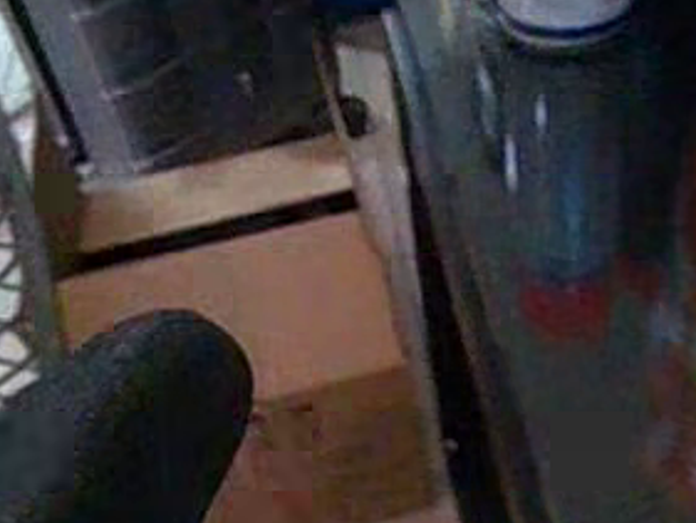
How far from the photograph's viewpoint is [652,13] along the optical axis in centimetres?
46.5

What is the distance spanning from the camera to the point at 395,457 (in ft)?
2.870

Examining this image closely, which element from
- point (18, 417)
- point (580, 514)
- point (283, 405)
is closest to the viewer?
point (18, 417)

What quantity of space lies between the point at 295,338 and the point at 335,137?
24.6 centimetres

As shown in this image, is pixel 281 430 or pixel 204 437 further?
pixel 281 430

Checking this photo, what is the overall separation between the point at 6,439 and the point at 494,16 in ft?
1.454

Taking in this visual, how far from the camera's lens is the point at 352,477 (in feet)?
2.896

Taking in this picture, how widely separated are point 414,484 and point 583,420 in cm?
62.9

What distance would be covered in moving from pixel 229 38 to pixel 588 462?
0.771m

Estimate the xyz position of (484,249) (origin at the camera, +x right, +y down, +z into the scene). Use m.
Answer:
(0.051, -0.004, 0.372)

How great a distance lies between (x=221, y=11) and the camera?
975 millimetres

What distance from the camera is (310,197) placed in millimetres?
945

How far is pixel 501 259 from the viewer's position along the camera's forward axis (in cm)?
36.5

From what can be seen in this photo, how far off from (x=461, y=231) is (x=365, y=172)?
22.24 inches

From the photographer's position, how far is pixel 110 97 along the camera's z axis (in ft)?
3.273

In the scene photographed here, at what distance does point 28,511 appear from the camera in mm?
68

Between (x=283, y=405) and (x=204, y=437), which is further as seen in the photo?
(x=283, y=405)

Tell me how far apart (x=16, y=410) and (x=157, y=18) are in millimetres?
927

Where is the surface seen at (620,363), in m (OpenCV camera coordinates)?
(0.088, 0.033, 0.318)

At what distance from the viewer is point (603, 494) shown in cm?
28.4

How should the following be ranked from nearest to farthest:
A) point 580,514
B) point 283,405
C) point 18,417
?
point 18,417 < point 580,514 < point 283,405

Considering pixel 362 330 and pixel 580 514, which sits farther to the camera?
pixel 362 330

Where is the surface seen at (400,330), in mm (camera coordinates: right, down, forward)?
(43, 56, 814)
